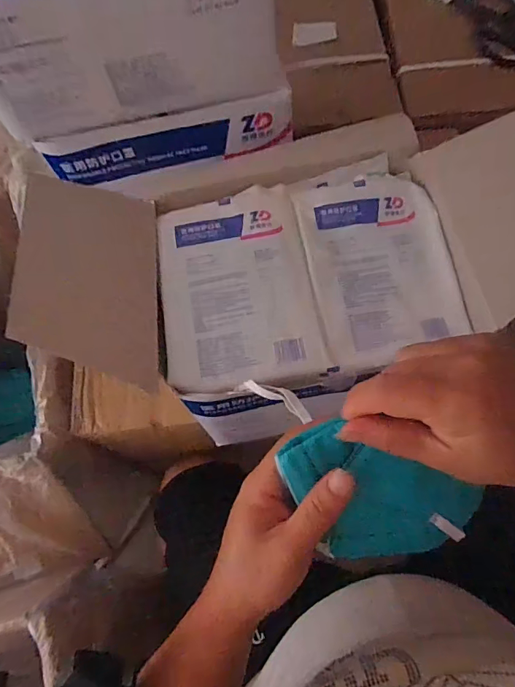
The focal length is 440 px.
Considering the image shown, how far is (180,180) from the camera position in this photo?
1.810 ft

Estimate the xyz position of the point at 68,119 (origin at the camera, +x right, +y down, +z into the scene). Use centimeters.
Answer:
(-16.9, -20.2, 43.5)

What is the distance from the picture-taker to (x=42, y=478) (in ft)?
1.693

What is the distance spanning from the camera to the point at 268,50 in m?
0.422

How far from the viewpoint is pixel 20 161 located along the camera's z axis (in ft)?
2.171

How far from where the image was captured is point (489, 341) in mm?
213

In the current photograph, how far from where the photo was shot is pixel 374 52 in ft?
2.365

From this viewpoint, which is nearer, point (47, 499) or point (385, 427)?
point (385, 427)

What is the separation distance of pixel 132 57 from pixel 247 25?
0.328 ft

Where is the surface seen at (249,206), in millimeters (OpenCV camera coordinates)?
(-5, -121, 406)

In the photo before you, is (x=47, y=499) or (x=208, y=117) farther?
(x=47, y=499)

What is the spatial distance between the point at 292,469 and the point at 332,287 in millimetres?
193

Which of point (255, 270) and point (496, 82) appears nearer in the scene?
point (255, 270)

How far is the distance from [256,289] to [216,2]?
22.1 cm

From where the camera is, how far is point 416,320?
371mm

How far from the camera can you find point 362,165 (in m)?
0.425

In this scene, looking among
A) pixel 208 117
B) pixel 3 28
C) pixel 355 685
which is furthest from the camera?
pixel 208 117

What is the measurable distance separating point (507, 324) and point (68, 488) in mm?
513

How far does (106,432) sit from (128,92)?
35.0 cm

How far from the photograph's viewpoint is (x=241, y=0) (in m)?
0.373

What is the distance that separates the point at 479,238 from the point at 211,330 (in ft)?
0.811

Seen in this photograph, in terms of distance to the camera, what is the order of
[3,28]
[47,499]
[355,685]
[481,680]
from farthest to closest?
[47,499] → [3,28] → [355,685] → [481,680]

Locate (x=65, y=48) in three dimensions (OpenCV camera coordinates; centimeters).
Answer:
(-14.9, -23.1, 38.3)
